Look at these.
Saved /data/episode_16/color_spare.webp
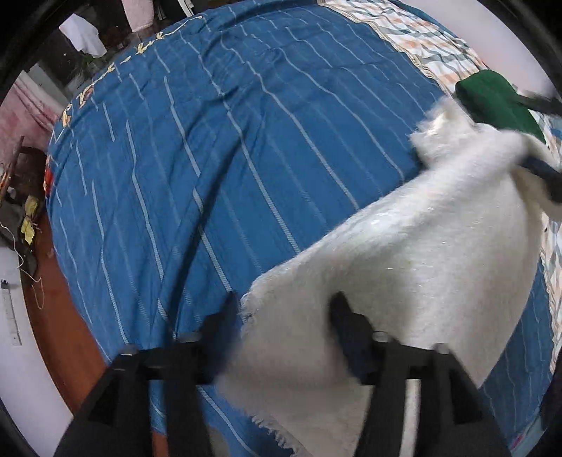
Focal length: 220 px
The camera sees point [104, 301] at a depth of 158mm.
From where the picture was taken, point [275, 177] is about 186mm away.
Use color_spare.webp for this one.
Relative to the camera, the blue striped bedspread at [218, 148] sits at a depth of 191mm.
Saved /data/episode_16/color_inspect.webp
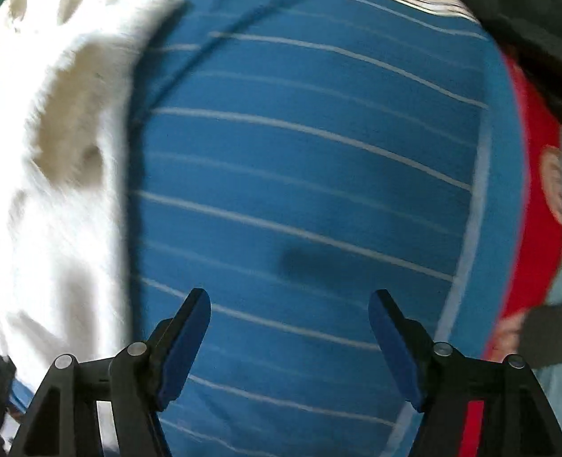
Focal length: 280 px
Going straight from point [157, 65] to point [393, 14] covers 206mm.
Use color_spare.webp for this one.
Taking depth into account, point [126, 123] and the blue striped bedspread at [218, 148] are 160mm apart.
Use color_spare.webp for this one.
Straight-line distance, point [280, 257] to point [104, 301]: 187mm.
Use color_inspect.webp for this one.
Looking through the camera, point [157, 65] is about 185mm away.
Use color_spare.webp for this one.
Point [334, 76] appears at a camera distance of 221mm.
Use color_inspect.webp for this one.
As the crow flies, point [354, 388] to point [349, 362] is 26mm.
